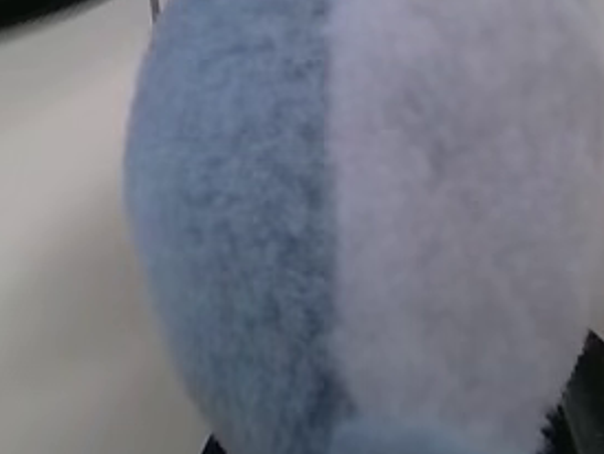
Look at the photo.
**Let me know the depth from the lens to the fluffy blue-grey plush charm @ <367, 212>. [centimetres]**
It's roughly 5.8 centimeters from the lens.

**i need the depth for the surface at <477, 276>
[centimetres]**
The camera is 6.0 centimeters from the surface at <477, 276>.

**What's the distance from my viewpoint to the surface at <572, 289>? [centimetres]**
Depth: 6.5 centimeters.

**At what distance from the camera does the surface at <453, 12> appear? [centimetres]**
Looks like 6.4 centimeters.

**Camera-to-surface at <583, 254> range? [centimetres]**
I'd estimate 6.6 centimeters.

